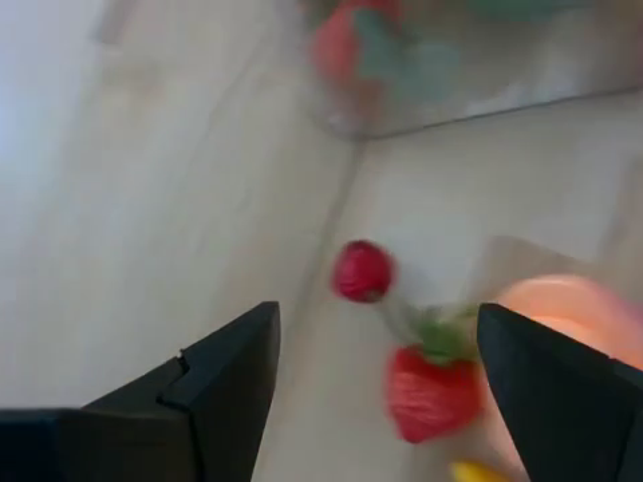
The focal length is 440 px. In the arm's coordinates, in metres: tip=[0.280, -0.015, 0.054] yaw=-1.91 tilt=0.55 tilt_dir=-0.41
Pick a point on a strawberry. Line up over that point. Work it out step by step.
Strawberry: pixel (425, 392)
Where the gripper would land: (363, 324)
Error right in the picture ~ 0.017 m
Error up in the picture ~ -0.022 m
Picture right, in the arm's axes = (cos(yaw), sin(yaw)) = (cos(-1.91), sin(-1.91)) = (-0.333, -0.943)
Picture up, in the arm's axes = (-sin(yaw), cos(yaw)) = (0.943, -0.333)
Move = error right * picture right + error up * picture up = 0.017 * (-0.333, -0.943) + (-0.022) * (0.943, -0.333) = (-0.026, -0.009) m
Target = tip + move = (0.280, -0.015) + (-0.026, -0.009) = (0.254, -0.024) m
Length of the move = sqrt((-0.026)**2 + (-0.009)**2) = 0.028 m
Already lined up (within 0.02 m)? 0.028 >= 0.02, so no
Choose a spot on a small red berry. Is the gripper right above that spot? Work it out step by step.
Small red berry: pixel (362, 272)
Where the gripper would land: (363, 324)
Error right in the picture ~ -0.002 m
Error up in the picture ~ 0.016 m
Picture right, in the arm's axes = (cos(yaw), sin(yaw)) = (cos(-1.91), sin(-1.91)) = (-0.333, -0.943)
Picture up, in the arm's axes = (-sin(yaw), cos(yaw)) = (0.943, -0.333)
Move = error right * picture right + error up * picture up = -0.002 * (-0.333, -0.943) + 0.016 * (0.943, -0.333) = (0.016, -0.003) m
Target = tip + move = (0.280, -0.015) + (0.016, -0.003) = (0.296, -0.018) m
Length of the move = sqrt(0.016**2 + (-0.003)**2) = 0.016 m
Lined up (within 0.02 m)? 0.016 < 0.02, so yes
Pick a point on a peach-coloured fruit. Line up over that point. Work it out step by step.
Peach-coloured fruit: pixel (567, 322)
Where the gripper would land: (363, 324)
Error right in the picture ~ 0.059 m
Error up in the picture ~ -0.001 m
Picture right, in the arm's axes = (cos(yaw), sin(yaw)) = (cos(-1.91), sin(-1.91)) = (-0.333, -0.943)
Picture up, in the arm's axes = (-sin(yaw), cos(yaw)) = (0.943, -0.333)
Move = error right * picture right + error up * picture up = 0.059 * (-0.333, -0.943) + (-0.001) * (0.943, -0.333) = (-0.021, -0.055) m
Target = tip + move = (0.280, -0.015) + (-0.021, -0.055) = (0.259, -0.070) m
Length of the move = sqrt((-0.021)**2 + (-0.055)**2) = 0.059 m
Already lined up (within 0.02 m)? 0.059 >= 0.02, so no
